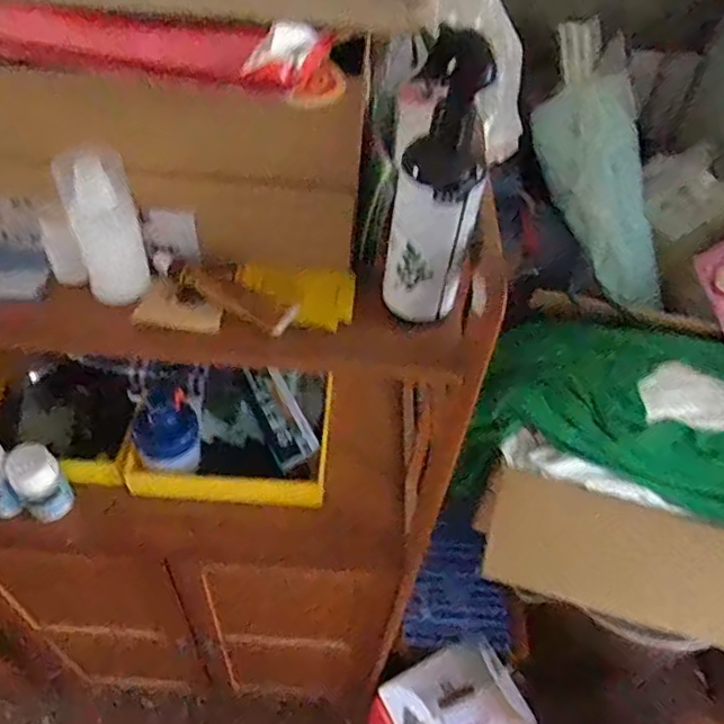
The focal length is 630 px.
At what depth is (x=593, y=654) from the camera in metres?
1.274

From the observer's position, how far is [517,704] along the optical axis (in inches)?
45.42

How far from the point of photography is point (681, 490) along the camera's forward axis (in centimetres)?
94.4

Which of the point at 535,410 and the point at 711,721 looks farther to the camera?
the point at 711,721

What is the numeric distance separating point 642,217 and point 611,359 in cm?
35.6

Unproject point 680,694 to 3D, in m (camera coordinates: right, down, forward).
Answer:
(0.589, 0.613, 1.204)

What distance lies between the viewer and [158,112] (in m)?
0.434

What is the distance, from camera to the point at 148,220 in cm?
47.0

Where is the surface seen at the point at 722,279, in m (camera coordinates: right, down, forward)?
(0.585, -0.135, 1.032)

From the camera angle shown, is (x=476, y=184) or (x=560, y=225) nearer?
(x=476, y=184)

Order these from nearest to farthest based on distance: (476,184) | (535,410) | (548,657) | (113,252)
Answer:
(476,184) < (113,252) < (535,410) < (548,657)

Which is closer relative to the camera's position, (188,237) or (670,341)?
(188,237)

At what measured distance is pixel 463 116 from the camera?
378mm

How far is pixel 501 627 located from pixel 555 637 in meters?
0.196

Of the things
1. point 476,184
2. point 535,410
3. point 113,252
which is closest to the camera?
point 476,184

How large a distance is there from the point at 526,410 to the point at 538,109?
66.4 cm

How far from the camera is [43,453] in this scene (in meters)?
0.707

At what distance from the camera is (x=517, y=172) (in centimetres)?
120.6

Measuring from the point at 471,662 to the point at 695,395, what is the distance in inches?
24.25

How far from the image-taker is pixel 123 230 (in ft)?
1.453

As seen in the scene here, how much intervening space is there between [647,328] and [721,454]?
0.687ft

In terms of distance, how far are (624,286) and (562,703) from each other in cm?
84.3

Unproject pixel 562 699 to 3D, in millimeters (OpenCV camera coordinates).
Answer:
(404, 681, 1308)
